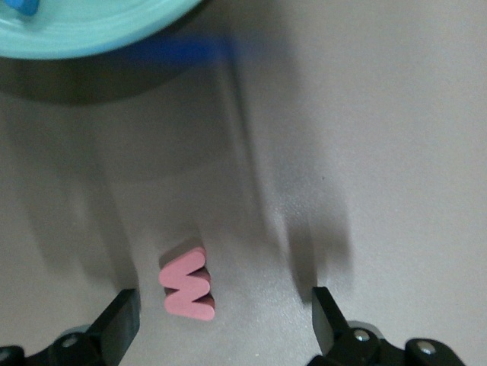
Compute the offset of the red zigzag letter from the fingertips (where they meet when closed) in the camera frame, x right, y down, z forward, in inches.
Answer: [-0.8, -0.6, -0.8]
